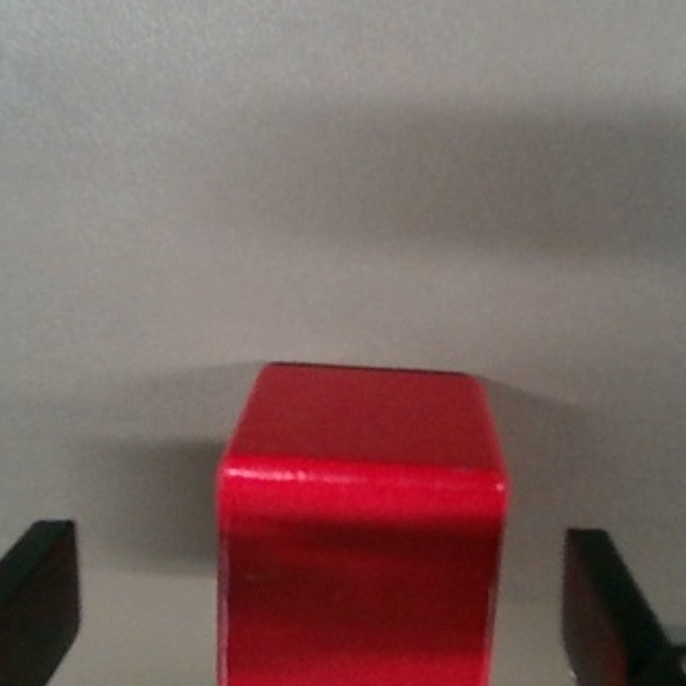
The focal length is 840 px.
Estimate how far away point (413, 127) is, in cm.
17.6
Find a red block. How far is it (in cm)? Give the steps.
Position in the image: (358, 566)
Endpoints: (219, 530), (502, 548)
Size in the image = √((502 − 219)² + (548 − 530)²) = 284 px
Physical size ≈ 4.9 cm
Depth = focal length × physical size ÷ size in the image = 840 × 4.9 ÷ 284 = 14.5 cm
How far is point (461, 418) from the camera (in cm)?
16.5
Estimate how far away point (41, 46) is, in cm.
17.4
